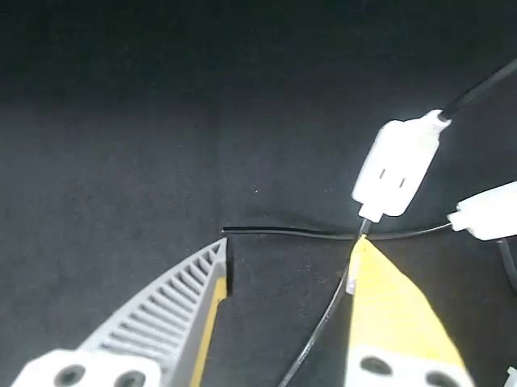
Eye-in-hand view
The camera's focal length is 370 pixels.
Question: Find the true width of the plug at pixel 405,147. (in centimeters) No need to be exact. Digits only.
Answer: 3

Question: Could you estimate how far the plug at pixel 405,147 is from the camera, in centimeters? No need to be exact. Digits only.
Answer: 19

